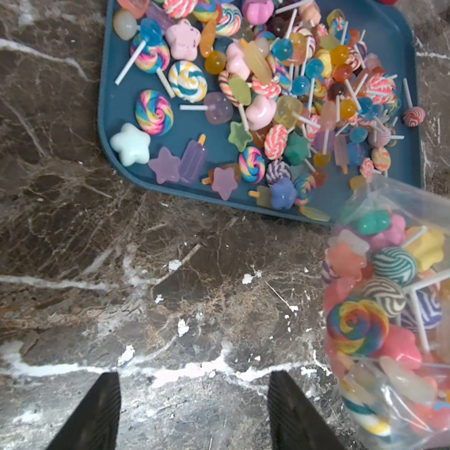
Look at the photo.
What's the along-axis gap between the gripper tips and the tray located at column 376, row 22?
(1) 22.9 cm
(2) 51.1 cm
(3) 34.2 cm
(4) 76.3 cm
(3)

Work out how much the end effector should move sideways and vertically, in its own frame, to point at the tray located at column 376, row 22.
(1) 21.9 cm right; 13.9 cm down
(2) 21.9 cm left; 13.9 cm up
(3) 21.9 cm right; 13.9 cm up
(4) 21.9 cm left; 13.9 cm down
(3)

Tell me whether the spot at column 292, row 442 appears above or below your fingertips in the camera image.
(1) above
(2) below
(2)

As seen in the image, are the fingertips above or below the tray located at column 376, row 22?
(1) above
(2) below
(2)

